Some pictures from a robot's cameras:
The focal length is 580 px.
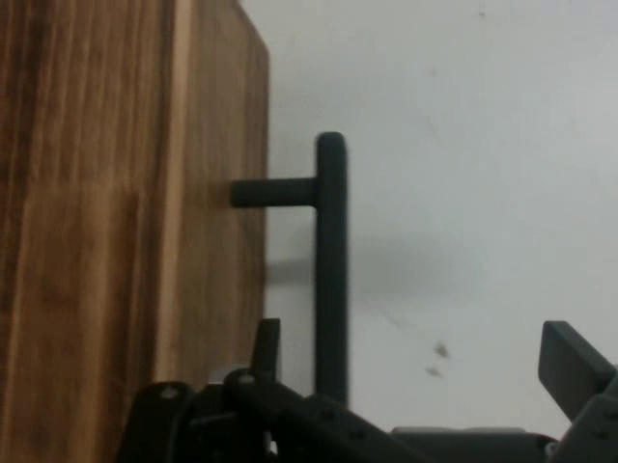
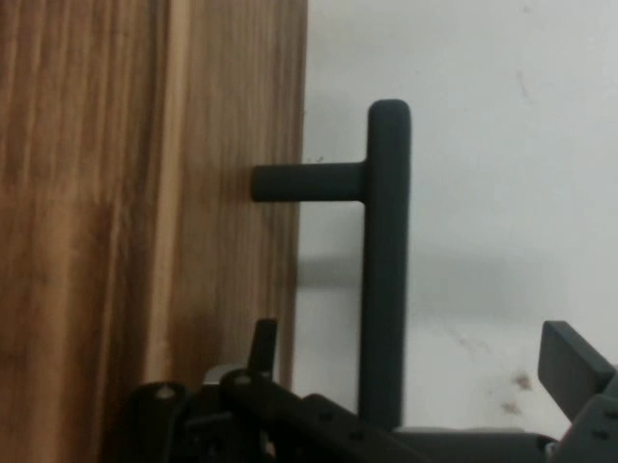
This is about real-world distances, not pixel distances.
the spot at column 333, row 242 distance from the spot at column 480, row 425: 100 millimetres
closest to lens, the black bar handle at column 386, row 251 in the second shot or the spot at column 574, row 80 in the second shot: the black bar handle at column 386, row 251 in the second shot
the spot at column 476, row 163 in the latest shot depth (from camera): 255 millimetres
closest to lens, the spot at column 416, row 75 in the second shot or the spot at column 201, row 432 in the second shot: the spot at column 201, row 432 in the second shot
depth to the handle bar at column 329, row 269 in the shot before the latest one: 258 millimetres
